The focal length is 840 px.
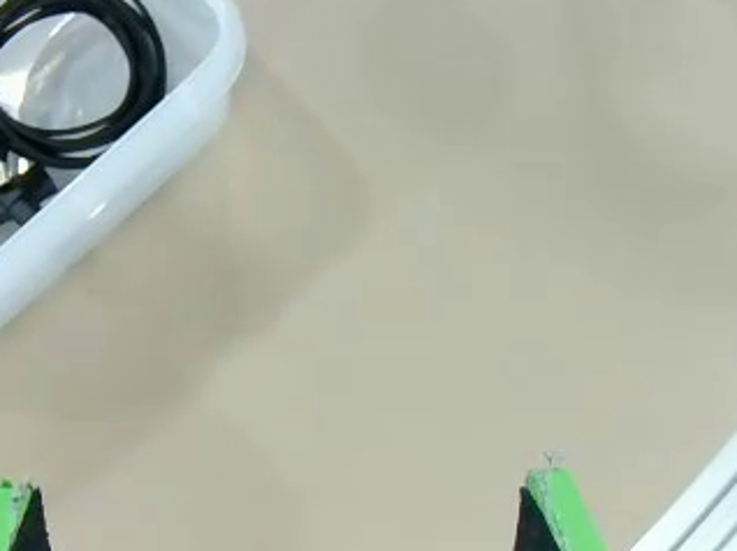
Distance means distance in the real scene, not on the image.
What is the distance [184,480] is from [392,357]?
141 millimetres

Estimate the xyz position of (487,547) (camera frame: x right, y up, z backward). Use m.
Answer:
(0.071, -0.156, -0.465)

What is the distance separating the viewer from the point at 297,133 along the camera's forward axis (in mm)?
508

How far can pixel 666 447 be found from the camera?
47.8 centimetres

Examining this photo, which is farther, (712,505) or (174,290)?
(712,505)

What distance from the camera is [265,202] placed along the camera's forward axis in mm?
499

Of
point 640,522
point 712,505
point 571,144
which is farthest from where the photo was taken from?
point 712,505

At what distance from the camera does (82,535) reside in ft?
1.509

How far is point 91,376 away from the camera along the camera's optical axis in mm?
478

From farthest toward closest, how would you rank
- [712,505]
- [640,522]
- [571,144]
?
[712,505], [571,144], [640,522]

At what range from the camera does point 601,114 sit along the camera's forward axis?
515mm

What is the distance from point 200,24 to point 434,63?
0.153 m

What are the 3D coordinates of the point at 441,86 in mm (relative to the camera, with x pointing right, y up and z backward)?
(47, 118, -515)

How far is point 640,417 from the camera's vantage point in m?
0.481

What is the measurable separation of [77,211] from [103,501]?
180mm

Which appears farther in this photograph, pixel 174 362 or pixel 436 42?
pixel 436 42

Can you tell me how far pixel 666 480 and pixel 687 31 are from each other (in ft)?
0.963

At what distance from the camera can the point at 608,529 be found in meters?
0.469

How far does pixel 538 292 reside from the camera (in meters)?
0.493

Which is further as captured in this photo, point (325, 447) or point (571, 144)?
point (571, 144)

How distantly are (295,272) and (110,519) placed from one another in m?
0.184

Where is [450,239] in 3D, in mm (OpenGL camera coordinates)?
(49, 21, -498)

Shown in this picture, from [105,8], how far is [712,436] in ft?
1.479
